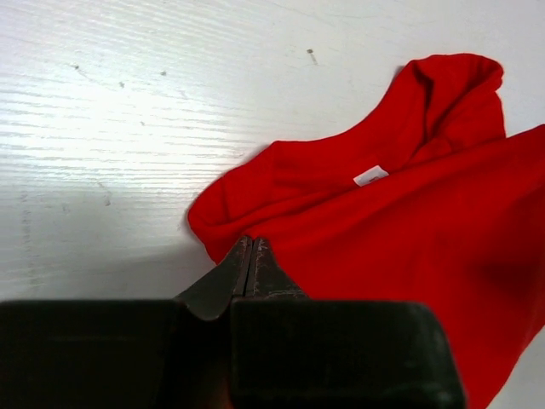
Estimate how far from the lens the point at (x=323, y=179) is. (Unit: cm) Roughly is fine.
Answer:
20 centimetres
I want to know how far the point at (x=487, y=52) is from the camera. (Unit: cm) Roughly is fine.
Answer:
28 centimetres
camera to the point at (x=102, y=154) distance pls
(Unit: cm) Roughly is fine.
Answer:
15 centimetres
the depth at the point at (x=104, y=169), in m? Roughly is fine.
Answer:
0.15 metres
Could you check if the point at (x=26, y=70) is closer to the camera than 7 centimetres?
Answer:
no
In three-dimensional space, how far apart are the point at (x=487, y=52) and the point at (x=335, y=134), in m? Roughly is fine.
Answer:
0.18 metres
